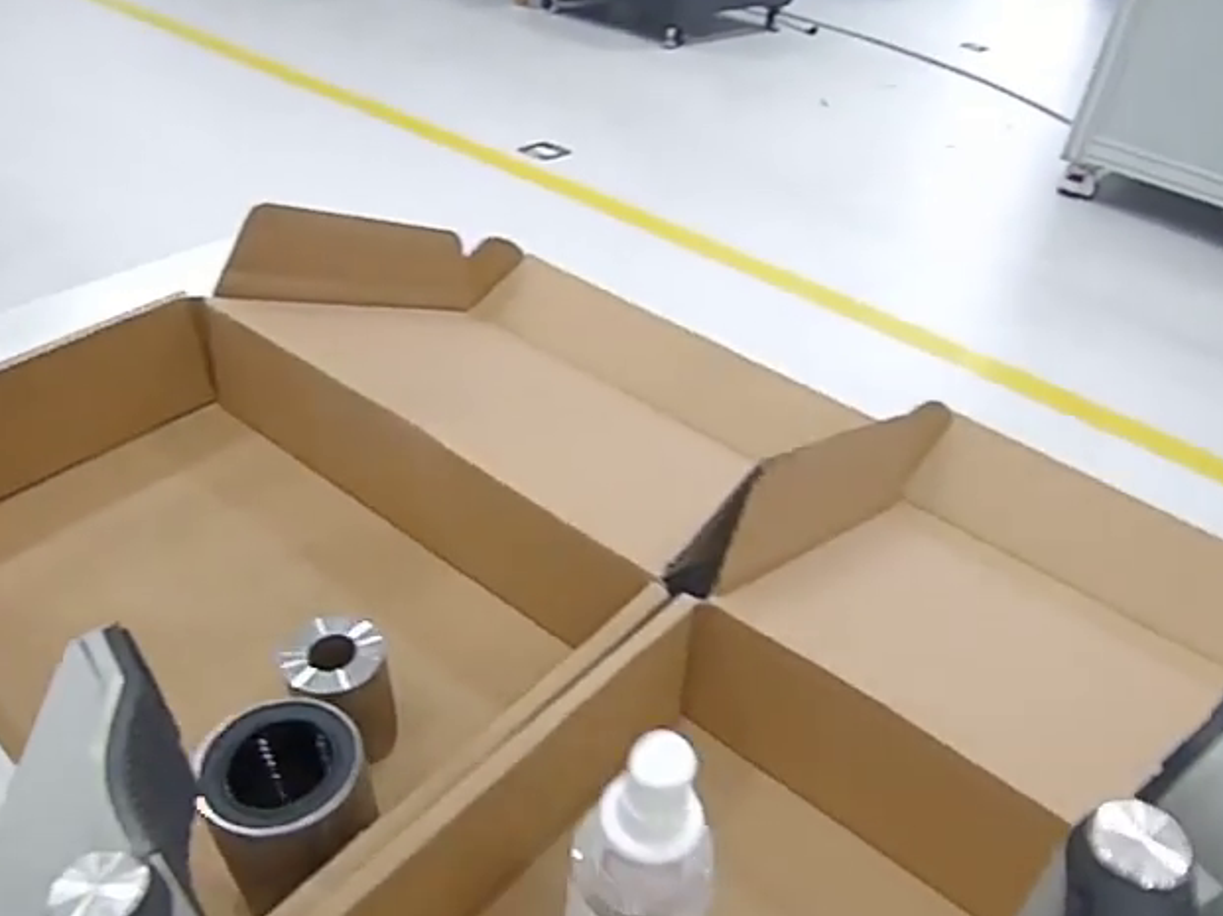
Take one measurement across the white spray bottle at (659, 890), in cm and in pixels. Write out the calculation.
Real size ≈ 4.0 cm
Edges: (566, 879), (712, 897)
Size in pixels = √((712 - 566)² + (897 - 879)²) = 147 px
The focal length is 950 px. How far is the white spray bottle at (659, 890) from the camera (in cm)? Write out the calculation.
Depth = focal length × real size / size in pixels = 950 × 4.0 / 147 = 25.9 cm
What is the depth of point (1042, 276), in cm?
218.9
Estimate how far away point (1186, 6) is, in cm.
208.8
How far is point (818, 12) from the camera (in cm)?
401.1
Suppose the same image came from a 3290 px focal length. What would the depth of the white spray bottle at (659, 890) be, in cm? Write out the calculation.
Depth = focal length × real size / size in pixels = 3290 × 4.0 / 147 = 89.5 cm
